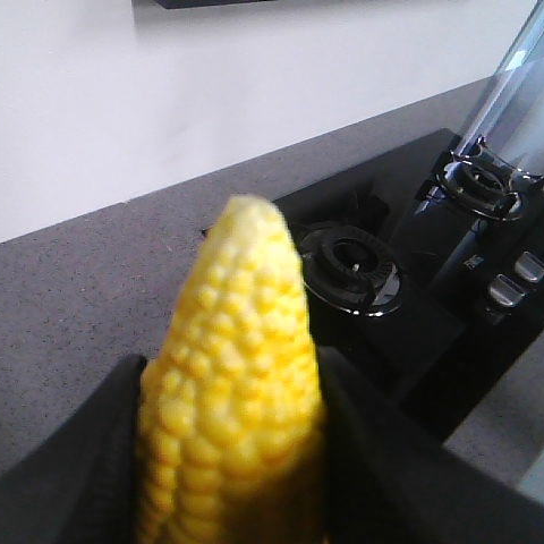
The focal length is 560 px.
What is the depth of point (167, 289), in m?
0.71
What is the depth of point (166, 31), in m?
0.66
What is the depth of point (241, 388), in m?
0.09
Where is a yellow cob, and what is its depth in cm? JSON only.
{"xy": [230, 450], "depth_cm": 8.8}
